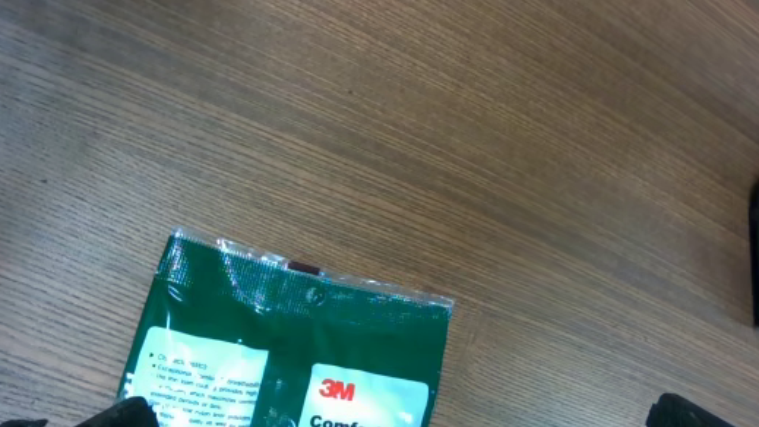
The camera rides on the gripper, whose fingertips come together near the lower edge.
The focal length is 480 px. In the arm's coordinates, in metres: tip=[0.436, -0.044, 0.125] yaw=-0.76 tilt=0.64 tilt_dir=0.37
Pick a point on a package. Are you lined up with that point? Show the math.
Package: pixel (282, 366)
Spot straight below the gripper: (319, 360)
Error right in the picture ≈ -0.016 m
Error up in the picture ≈ -0.002 m
Picture right, in the arm's axes = (cos(yaw), sin(yaw)) = (cos(-0.76), sin(-0.76)) = (0.725, -0.689)
Picture up, in the arm's axes = (-sin(yaw), cos(yaw)) = (0.689, 0.725)
Move = error right × picture right + error up × picture up = -0.016 × (0.725, -0.689) + (-0.002) × (0.689, 0.725) = (-0.013, 0.010) m
New position = tip + move = (0.436, -0.044) + (-0.013, 0.010) = (0.423, -0.034) m
Distance to move = √((-0.013)² + 0.010²) = 0.016 m
Lined up (within 0.02 m)? 0.016 < 0.02, so yes
